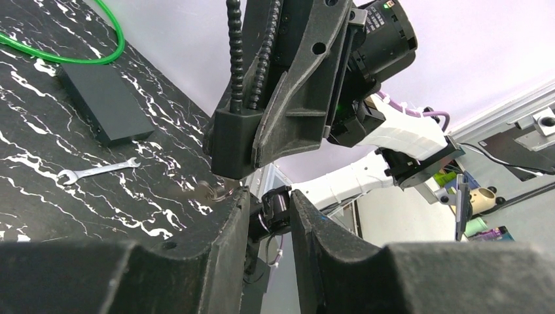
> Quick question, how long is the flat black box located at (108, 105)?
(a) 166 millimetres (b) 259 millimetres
(a)
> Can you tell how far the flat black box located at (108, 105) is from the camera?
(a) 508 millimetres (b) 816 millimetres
(a)
